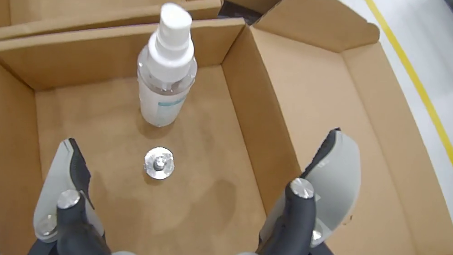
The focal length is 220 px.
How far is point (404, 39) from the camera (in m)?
1.369
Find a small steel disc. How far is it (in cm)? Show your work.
Pixel: (159, 160)
Opposite edges: (159, 147), (159, 179)
Span in pixels = 179 - 147 = 32 px
Physical span ≈ 3.2 cm
Distance = focal length × physical span / span in pixels = 220 × 3.2 / 32 = 22.0 cm
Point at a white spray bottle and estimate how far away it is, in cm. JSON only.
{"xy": [167, 63], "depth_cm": 12.2}
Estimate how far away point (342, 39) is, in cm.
27.9
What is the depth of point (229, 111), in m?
0.250
